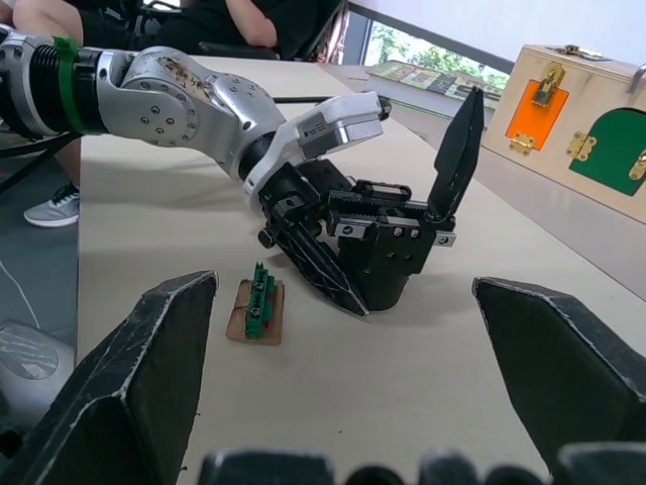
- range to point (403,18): 121.2 centimetres.
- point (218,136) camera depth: 28.2 centimetres.
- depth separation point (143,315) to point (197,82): 20.3 centimetres.
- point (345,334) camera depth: 23.4 centimetres.
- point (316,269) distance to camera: 24.8 centimetres.
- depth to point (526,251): 34.0 centimetres.
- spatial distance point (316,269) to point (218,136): 12.1 centimetres.
